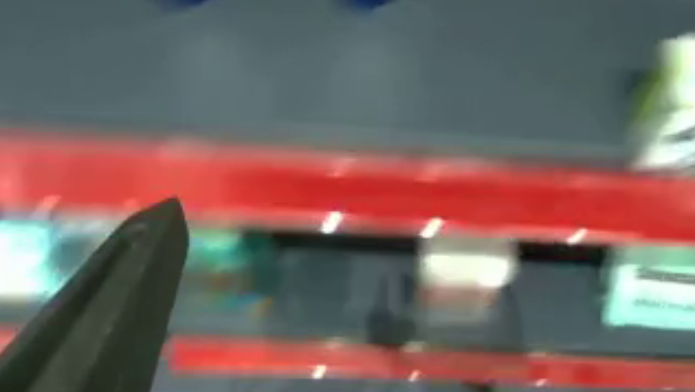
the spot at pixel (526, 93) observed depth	353 mm
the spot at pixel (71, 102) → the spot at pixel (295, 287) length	463 mm
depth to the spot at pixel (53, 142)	354 mm
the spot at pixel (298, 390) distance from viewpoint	1097 mm
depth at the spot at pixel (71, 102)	359 mm
